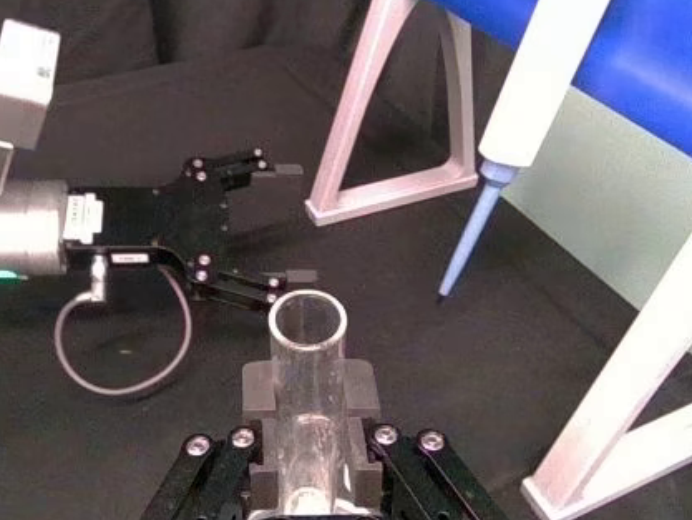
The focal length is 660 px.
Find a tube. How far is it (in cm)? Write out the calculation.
Position in the image: (309, 319)
Opposite edges: (276, 402), (344, 402)
Apparent span = 344 - 276 = 68 px
Actual span ≈ 1.5 cm
Distance = focal length · actual span / apparent span = 660 · 1.5 / 68 = 14.6 cm
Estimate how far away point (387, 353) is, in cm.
45.4
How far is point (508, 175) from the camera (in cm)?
35.6
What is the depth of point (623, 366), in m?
0.31
